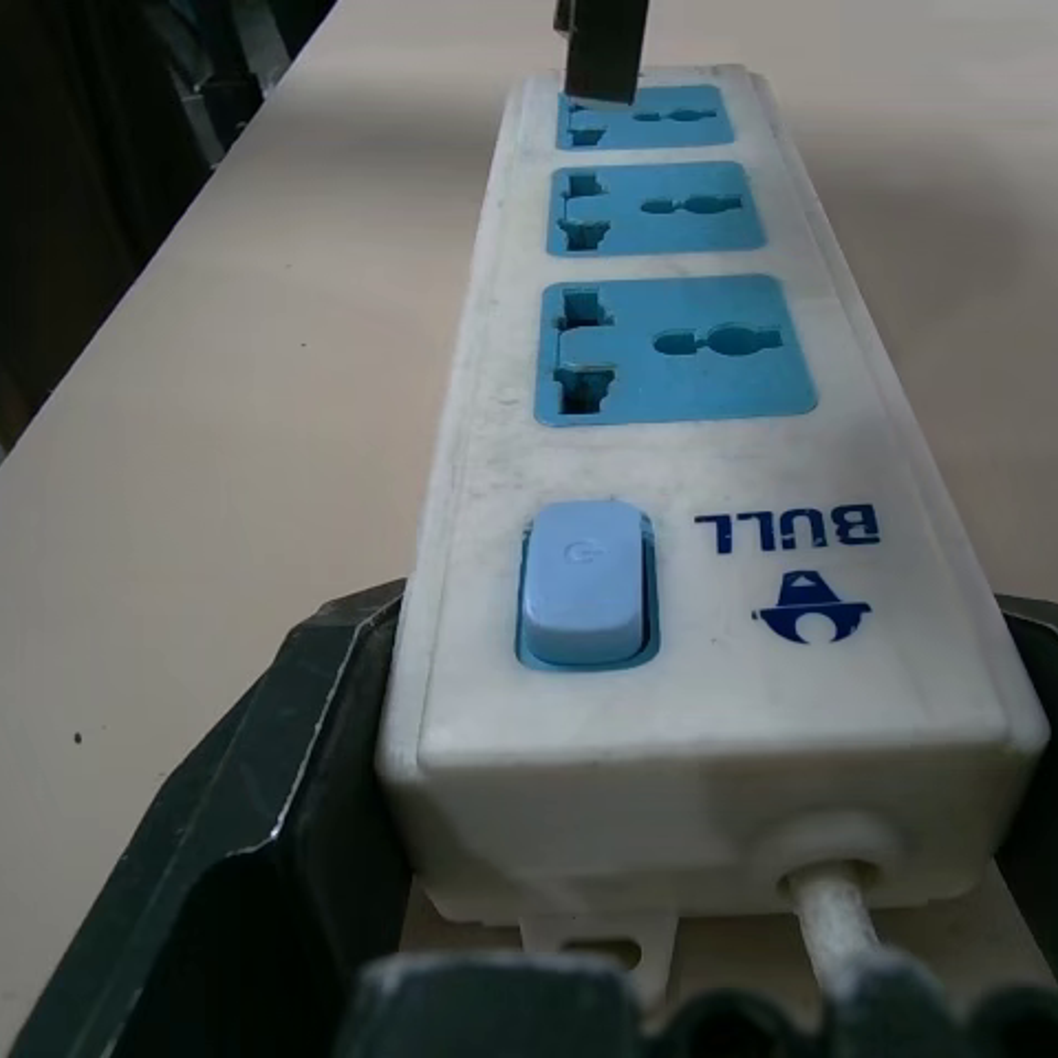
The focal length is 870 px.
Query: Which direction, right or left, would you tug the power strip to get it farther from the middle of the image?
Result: Right.
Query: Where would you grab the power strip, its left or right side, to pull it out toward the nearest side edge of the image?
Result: Right.
